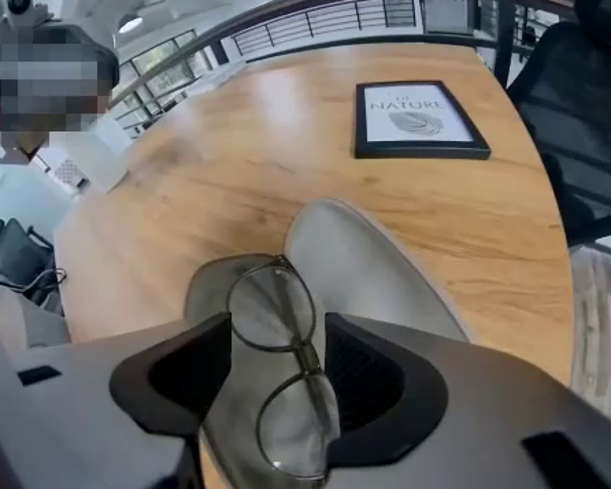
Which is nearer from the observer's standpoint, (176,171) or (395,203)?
(395,203)

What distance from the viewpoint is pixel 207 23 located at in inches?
143.27

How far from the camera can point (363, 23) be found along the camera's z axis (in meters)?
3.415

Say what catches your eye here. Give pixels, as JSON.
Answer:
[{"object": "railing", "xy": [299, 17]}, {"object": "glasses", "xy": [284, 393]}]

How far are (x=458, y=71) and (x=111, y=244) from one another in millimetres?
777

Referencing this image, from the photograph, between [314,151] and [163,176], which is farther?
[163,176]

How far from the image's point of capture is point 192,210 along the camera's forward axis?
0.875 ft

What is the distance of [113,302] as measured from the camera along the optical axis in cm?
21.5

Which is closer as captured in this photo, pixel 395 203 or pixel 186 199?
pixel 395 203

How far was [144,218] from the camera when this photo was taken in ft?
0.952

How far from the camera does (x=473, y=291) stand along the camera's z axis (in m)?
0.139

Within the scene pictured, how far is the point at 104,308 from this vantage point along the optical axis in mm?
212

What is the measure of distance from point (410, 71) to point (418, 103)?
0.593ft

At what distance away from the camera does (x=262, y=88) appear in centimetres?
45.8

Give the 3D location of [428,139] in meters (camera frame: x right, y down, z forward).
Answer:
(0.153, -0.123, 0.214)

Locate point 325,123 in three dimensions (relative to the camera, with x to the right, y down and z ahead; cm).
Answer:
(3.5, -19.1, 29.5)

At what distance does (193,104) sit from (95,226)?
52.8cm

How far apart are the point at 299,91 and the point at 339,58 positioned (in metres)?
0.239
